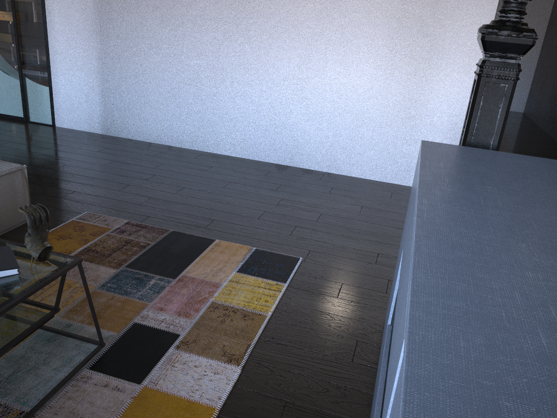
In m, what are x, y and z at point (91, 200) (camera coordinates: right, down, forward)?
(-1.26, -0.08, 3.24)

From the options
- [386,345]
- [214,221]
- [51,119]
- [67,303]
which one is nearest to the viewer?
[386,345]

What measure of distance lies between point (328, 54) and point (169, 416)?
10.5 feet

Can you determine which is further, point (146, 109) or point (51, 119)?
point (51, 119)

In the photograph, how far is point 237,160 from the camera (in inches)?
173

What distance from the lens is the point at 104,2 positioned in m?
4.37

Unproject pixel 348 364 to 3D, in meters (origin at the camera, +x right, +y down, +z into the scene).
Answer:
(0.28, 0.60, 1.91)

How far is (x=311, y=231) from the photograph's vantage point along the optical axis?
3078 mm

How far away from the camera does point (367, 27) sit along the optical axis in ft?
12.5

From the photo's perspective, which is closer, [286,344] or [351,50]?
[286,344]

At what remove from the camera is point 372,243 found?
9.82 feet

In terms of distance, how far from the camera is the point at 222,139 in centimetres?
450

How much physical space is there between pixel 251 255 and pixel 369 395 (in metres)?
1.12

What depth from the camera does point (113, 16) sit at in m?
4.39

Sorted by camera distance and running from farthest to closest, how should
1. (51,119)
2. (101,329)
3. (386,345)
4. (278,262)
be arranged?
(51,119) → (278,262) → (101,329) → (386,345)

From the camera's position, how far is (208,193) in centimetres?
355

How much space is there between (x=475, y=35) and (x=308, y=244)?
6.98ft

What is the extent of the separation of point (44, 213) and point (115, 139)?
3.36 m

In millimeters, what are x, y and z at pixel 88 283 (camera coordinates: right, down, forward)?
(-893, 337, 2266)

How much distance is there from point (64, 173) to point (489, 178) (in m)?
3.17

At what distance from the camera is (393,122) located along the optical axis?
401 cm

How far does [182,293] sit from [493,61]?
1.67m

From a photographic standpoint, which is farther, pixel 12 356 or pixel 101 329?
pixel 101 329
